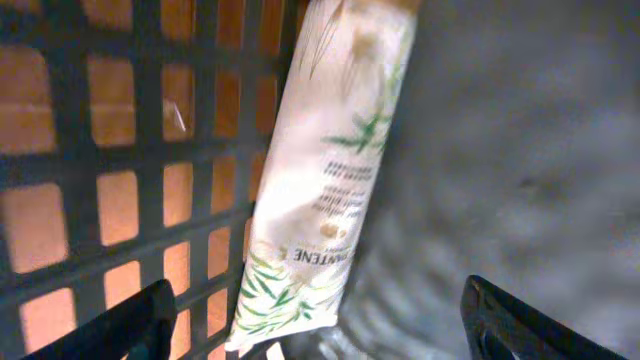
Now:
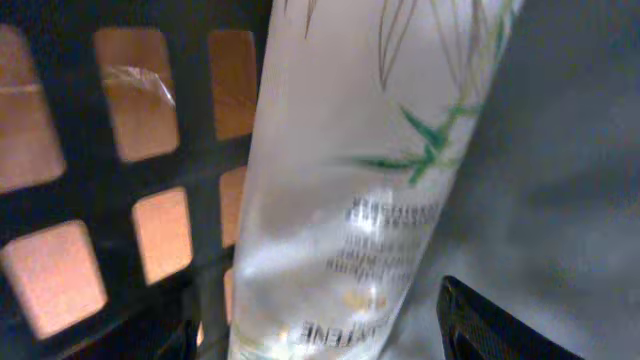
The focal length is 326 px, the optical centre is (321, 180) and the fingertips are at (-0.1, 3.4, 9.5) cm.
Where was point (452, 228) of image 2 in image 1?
[381, 198]
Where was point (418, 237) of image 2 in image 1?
[363, 187]
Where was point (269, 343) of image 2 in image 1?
[274, 262]
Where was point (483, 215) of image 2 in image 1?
[399, 187]
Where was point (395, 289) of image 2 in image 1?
[350, 224]
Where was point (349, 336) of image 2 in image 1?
[324, 256]
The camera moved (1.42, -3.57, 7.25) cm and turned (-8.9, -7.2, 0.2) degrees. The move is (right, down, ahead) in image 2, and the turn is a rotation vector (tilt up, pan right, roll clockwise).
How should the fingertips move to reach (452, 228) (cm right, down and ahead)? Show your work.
Match in image 1: (381, 198)
Lens distortion: small
Corrected for the turn = (381, 198) rotated by (8.9, 7.2, -0.2) degrees = (425, 147)
Parallax in y = 147 - 228 = -81 px
Pixels from centre = 147 - 180 = -33 px
Depth = (focal length * move down - pixels from centre * move ahead) / parallax = (326 * (-3.57) - (-33) * 7.25) / (-81) = (-1163.82 - (-239.25)) / (-81) = -924.57 / (-81) = 11.4 cm
Right of the camera = (x - centre x) * depth / focal length = (452 - 321) * 11.4 / 326 = 4.6 cm
Down from the camera = (y - centre y) * depth / focal length = (228 - 180) * 11.4 / 326 = 1.7 cm
From the fingertips = (right, down, depth) - fingertips = (4.6, 1.7, 11.4) - (-0.1, 3.4, 9.5) = (4.7, -1.7, 1.9) cm
Between the fingers? no
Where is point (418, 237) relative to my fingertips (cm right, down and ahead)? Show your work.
Match in image 1: (363, 187)
Lens distortion: small
Corrected for the turn = (363, 187) rotated by (8.9, 7.2, -0.2) degrees = (406, 135)
Parallax in y = 135 - 237 = -102 px
Pixels from centre = 135 - 180 = -45 px
Depth = (focal length * move down - pixels from centre * move ahead) / parallax = (326 * (-3.57) - (-45) * 7.25) / (-102) = (-1163.82 - (-326.25)) / (-102) = -837.57 / (-102) = 8.2 cm
Right of the camera = (x - centre x) * depth / focal length = (418 - 321) * 8.2 / 326 = 2.4 cm
Down from the camera = (y - centre y) * depth / focal length = (237 - 180) * 8.2 / 326 = 1.4 cm
From the fingertips = (right, down, depth) - fingertips = (2.4, 1.4, 8.2) - (-0.1, 3.4, 9.5) = (2.5, -2.0, -1.3) cm
Between the fingers? no
